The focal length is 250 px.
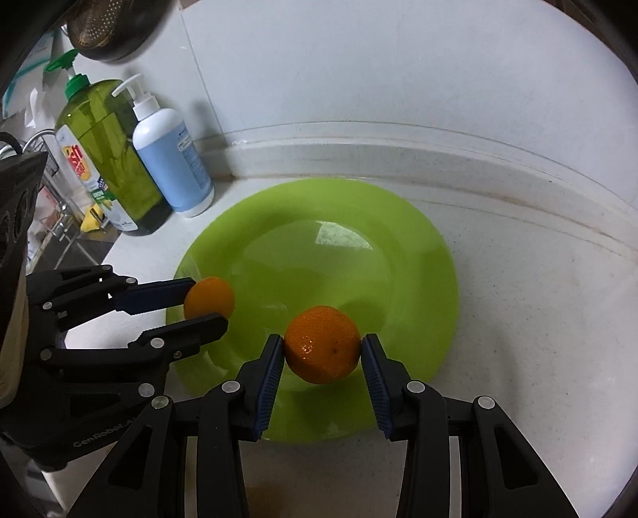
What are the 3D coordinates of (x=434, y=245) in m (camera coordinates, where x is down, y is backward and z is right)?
(-0.021, -0.167, 0.083)

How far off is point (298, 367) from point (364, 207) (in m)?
0.146

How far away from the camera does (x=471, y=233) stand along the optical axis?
0.194 meters

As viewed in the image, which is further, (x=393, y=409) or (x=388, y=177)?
(x=388, y=177)

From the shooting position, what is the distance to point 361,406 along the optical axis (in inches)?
4.67

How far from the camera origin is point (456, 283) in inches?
5.76

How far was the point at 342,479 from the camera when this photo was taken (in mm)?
108

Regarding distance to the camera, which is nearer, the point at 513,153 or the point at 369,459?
the point at 369,459

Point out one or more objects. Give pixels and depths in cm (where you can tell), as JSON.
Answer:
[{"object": "white-and-blue pump bottle", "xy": [170, 159], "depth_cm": 19.5}, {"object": "green detergent bottle", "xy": [108, 159]}, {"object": "lime-green plate", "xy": [399, 247], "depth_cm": 17.9}]

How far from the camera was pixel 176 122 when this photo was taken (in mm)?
179

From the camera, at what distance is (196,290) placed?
14.0cm

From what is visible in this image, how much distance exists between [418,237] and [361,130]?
131 millimetres

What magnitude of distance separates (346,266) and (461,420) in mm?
139

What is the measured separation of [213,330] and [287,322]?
0.054m

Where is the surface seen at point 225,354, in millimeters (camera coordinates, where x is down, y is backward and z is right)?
(55, -154, -67)

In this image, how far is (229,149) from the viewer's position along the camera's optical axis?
0.262 m

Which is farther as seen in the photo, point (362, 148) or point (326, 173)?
point (326, 173)

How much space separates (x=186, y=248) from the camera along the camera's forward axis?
0.235 meters
